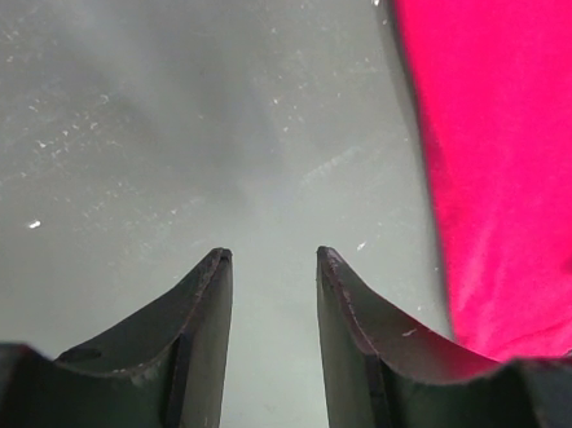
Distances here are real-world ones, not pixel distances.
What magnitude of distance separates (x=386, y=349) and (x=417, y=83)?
112 mm

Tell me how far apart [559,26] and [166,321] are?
0.151 m

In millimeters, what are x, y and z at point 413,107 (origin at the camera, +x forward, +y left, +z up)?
(172, -43, 36)

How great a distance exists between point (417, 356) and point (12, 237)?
0.144m

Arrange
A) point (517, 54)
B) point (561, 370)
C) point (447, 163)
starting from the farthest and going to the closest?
point (447, 163) → point (517, 54) → point (561, 370)

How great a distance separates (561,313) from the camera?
0.247 m

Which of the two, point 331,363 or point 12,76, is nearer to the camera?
point 331,363

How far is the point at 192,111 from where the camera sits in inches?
6.10

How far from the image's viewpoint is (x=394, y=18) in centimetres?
15.2

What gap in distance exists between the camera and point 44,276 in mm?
177

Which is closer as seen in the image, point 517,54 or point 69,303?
point 517,54

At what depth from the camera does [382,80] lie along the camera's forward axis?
16.3cm

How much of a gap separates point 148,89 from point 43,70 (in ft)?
0.096

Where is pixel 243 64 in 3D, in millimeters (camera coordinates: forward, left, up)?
(150, 13, 45)

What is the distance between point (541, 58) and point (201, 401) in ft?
0.498

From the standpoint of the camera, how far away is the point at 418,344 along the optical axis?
0.079m

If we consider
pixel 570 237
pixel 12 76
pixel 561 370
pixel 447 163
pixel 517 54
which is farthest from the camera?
pixel 570 237

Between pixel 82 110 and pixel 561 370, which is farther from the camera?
pixel 82 110

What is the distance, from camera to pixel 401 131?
17.7 cm

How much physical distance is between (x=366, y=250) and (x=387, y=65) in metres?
0.076

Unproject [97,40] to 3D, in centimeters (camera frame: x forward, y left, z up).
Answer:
(13.6, 5.2, 4.8)

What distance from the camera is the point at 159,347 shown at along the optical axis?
7.8cm

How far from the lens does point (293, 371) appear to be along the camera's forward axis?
0.782ft
